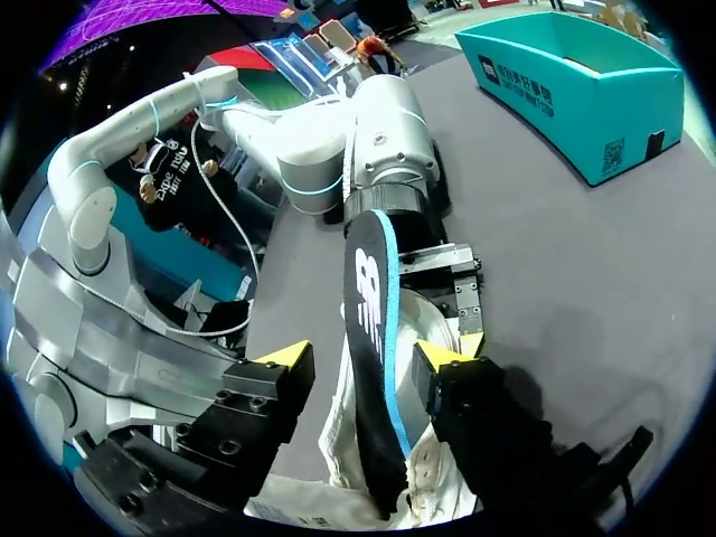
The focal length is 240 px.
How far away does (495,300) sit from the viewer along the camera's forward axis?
203mm

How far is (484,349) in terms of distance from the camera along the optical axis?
187 millimetres

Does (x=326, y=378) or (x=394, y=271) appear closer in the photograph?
(x=394, y=271)

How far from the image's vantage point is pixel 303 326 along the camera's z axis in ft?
1.133

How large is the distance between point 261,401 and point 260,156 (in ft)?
1.328

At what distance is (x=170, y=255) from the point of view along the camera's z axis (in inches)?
68.88

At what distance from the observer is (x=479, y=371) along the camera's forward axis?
0.073m

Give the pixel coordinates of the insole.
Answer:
[370, 295]

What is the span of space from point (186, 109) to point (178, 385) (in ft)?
2.310

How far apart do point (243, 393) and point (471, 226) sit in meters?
0.269

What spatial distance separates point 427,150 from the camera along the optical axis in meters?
0.229

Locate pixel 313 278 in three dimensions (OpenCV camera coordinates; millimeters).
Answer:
(-82, 34, 386)

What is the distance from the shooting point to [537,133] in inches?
9.77

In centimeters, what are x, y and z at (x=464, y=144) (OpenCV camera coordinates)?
(16.4, -18.2, 32.7)

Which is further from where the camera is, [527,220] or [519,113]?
[519,113]

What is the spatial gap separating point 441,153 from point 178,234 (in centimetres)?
257.4

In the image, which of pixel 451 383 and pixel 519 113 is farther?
pixel 519 113

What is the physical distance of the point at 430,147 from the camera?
0.237m
